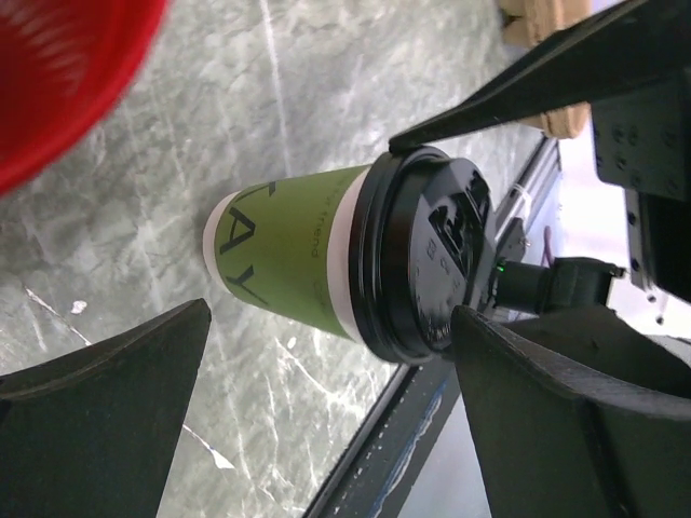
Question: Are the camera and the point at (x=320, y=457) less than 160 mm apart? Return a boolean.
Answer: False

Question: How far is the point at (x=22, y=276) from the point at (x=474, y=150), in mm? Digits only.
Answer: 426

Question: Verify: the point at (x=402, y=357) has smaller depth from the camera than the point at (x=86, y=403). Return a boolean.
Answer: False

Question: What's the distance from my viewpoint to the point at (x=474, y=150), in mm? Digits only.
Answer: 469

